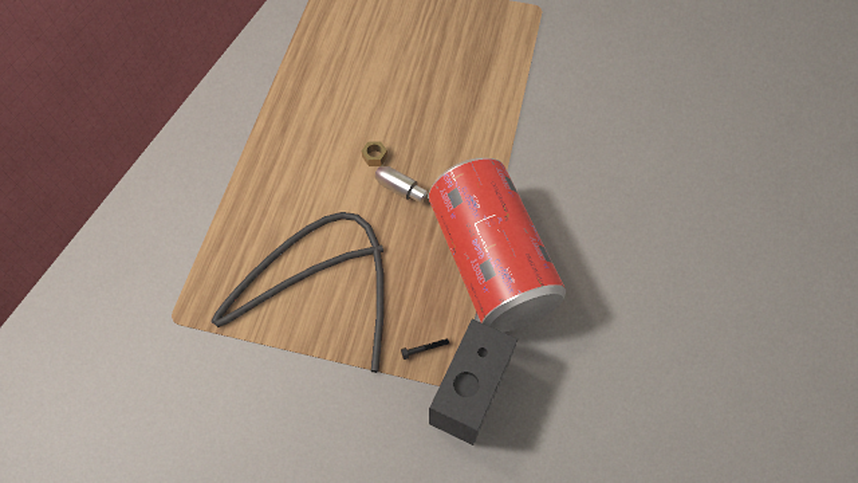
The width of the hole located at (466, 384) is 0.7 inches.
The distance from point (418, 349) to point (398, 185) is 5.5 inches.
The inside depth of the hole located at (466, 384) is 0.2 inches.
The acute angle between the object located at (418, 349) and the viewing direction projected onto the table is 73 degrees.
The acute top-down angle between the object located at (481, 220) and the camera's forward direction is 20 degrees.
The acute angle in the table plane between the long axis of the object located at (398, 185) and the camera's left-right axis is 32 degrees.
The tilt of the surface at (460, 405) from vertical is 90 degrees.
